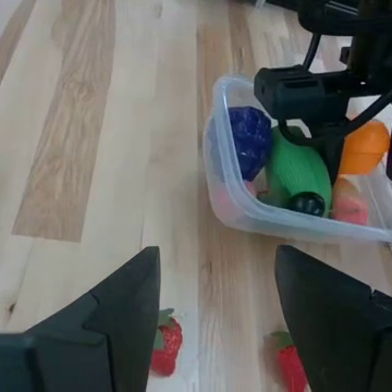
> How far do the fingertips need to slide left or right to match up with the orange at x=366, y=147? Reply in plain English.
To line the gripper up with the orange at x=366, y=147, it needs to move 13.2 cm right.
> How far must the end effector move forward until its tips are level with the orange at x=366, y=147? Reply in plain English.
Along the tool axis, the orange at x=366, y=147 sits beyond the tool tip by 17.9 cm.
